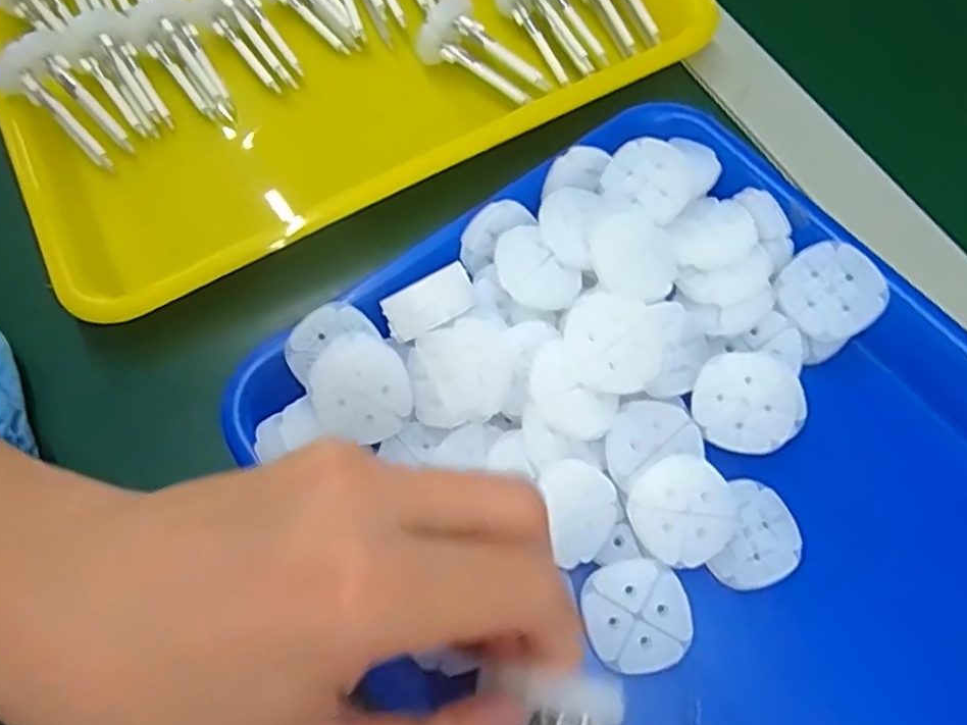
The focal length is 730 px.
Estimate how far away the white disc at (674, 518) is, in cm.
24.9
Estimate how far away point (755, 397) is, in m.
0.266
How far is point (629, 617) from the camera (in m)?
0.243
